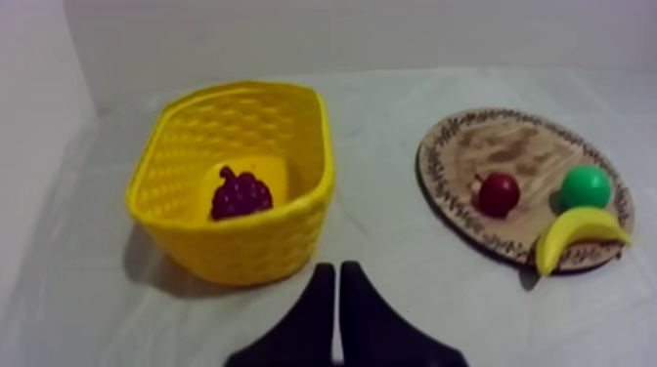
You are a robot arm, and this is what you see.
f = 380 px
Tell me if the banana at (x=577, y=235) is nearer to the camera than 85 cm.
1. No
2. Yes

2

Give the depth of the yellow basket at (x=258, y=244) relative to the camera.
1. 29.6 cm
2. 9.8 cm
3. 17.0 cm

1

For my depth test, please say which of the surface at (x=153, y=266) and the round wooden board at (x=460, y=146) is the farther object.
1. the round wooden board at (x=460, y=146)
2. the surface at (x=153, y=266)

1

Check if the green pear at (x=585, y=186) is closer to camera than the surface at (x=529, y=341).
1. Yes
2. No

2

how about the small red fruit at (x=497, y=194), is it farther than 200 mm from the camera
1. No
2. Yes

2

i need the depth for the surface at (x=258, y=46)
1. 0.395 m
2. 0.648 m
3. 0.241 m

2

